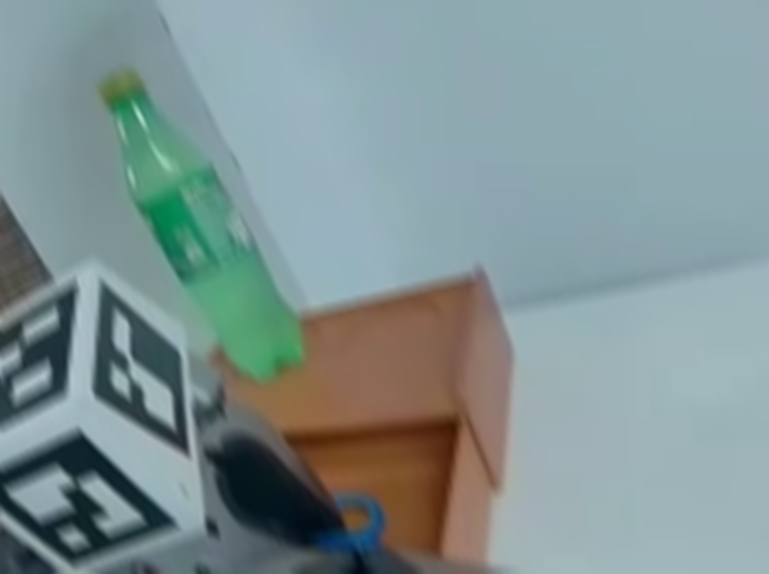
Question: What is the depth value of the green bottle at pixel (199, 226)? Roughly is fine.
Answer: 13 inches

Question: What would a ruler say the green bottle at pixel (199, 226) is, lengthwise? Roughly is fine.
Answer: 9 inches

